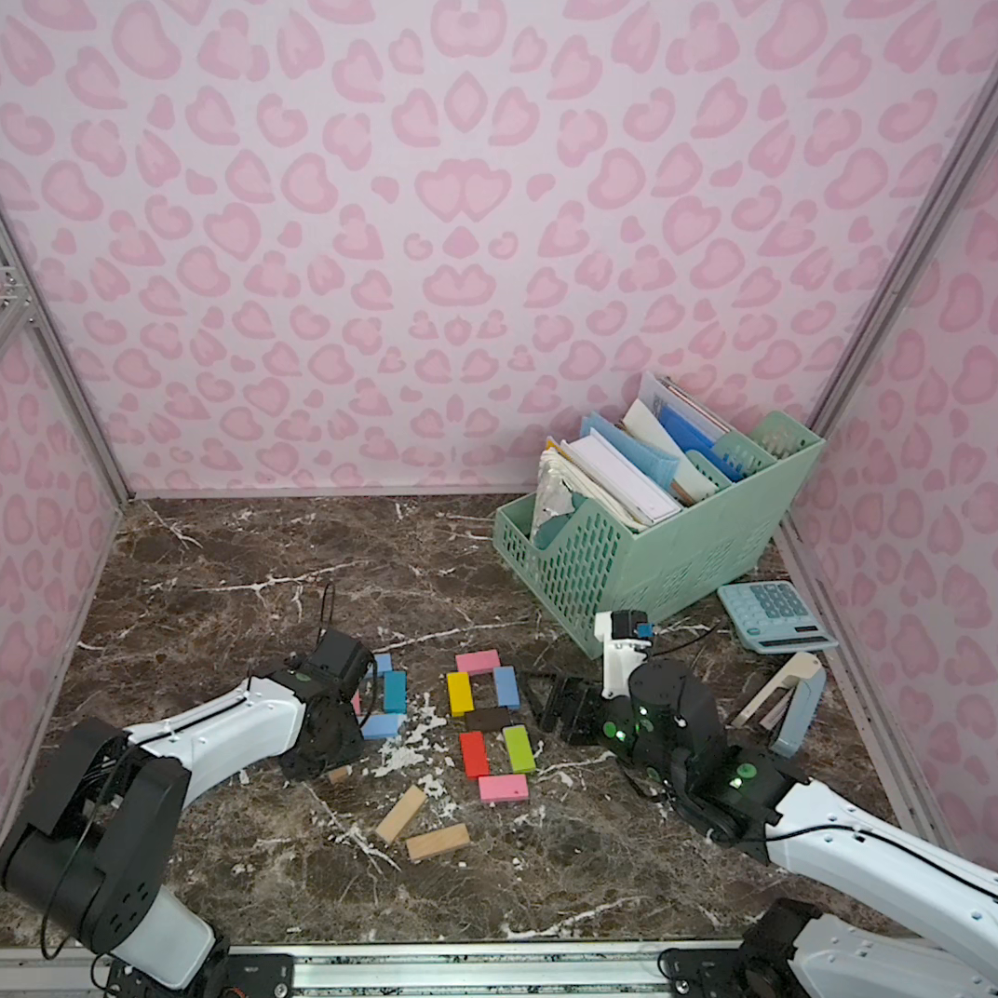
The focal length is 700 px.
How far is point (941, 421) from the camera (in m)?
0.923
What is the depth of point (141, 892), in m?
0.468
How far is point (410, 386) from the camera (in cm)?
112.4
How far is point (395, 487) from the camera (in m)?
1.243
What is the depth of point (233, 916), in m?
0.803
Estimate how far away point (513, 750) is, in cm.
92.3
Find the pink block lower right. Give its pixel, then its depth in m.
(498, 788), 0.888 m
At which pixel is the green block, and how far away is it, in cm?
(517, 738), 92.3 cm
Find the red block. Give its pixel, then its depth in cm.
(475, 749), 92.2 cm
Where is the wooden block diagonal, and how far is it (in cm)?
(390, 828), 85.9 cm
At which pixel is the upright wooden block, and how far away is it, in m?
(446, 838), 0.844 m
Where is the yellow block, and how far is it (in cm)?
(459, 682), 98.6 cm
